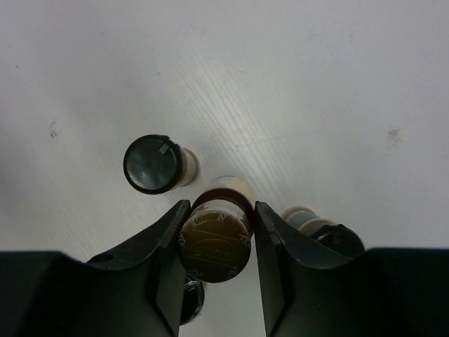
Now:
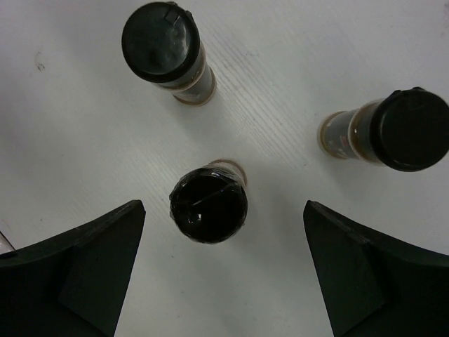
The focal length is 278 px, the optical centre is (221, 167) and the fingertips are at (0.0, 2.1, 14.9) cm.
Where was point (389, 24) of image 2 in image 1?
[346, 140]
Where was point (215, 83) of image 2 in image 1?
[199, 169]
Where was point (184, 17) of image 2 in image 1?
[174, 149]
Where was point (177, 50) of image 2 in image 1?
[166, 172]
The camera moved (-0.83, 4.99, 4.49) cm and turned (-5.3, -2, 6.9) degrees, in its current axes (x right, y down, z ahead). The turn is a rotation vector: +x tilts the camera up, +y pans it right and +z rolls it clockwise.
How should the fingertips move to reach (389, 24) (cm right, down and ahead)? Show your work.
Match in image 1: (346, 140)
Lens distortion: small
With the camera's turn undone = (346, 140) rotated by (5.3, 2, -6.9) degrees = (354, 97)
Parallax in y = 97 − 24 = 73 px
Pixels from centre = 97 − 167 = -70 px
Depth = (focal length × move down − pixels from centre × move ahead) / parallax = (278 × 4.99 − (-70) × 4.49) / 73 = (1387.22 − (-314.3)) / 73 = 1701.52 / 73 = 23.3 cm
Right of the camera ≈ 14.3 cm
Down from the camera ≈ -12.2 cm
From the fingertips = (right, down, depth) − fingertips = (14.3, -12.2, 23.3) − (0.0, 2.1, 14.9) = (14.3, -14.3, 8.4) cm
Between the fingers? no
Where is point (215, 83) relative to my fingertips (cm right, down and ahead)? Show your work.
Match in image 1: (199, 169)
Lens distortion: small
With the camera's turn undone = (199, 169) rotated by (5.3, 2, -6.9) degrees = (208, 145)
Parallax in y = 145 − 83 = 62 px
Pixels from centre = 145 − 167 = -22 px
Depth = (focal length × move down − pixels from centre × move ahead) / parallax = (278 × 4.99 − (-22) × 4.49) / 62 = (1387.22 − (-98.78)) / 62 = 1486 / 62 = 24.0 cm
Right of the camera = (x − centre x) × depth / focal length = (215 − 221) × 24.0 / 278 = -0.5 cm
Down from the camera = (y − centre y) × depth / focal length = (83 − 167) × 24.0 / 278 = -7.3 cm
From the fingertips = (right, down, depth) − fingertips = (-0.5, -7.3, 24.0) − (0.0, 2.1, 14.9) = (-0.5, -9.4, 9.1) cm
Between the fingers? no
